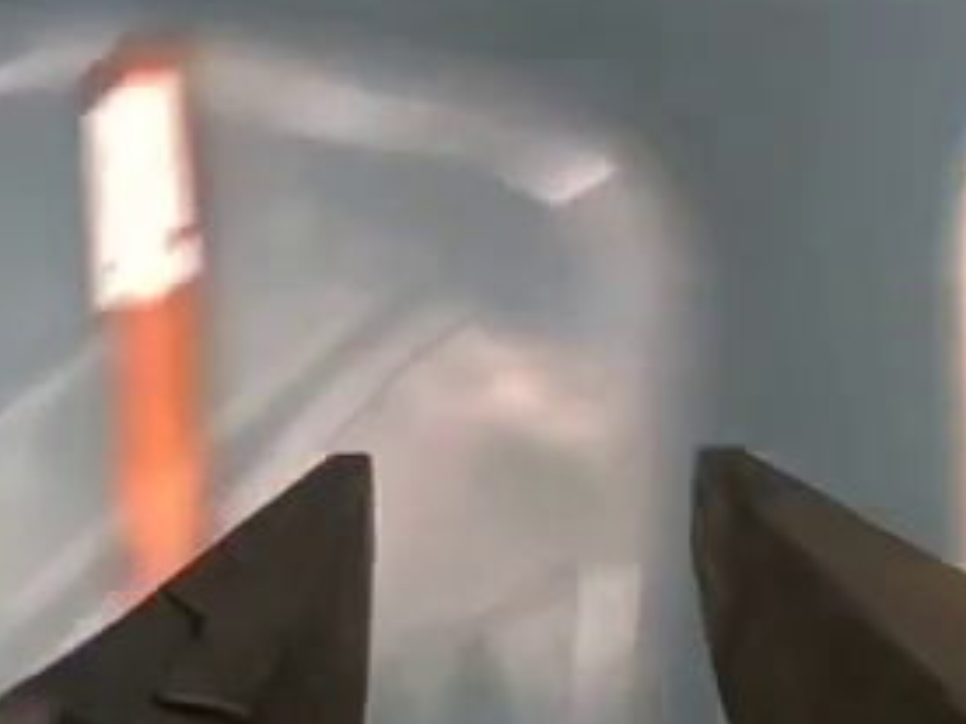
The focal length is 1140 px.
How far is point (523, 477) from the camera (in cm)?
19.3
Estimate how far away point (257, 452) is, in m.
0.190
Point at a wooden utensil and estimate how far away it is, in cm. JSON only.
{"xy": [148, 334], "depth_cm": 19.7}
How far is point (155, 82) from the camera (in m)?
0.214
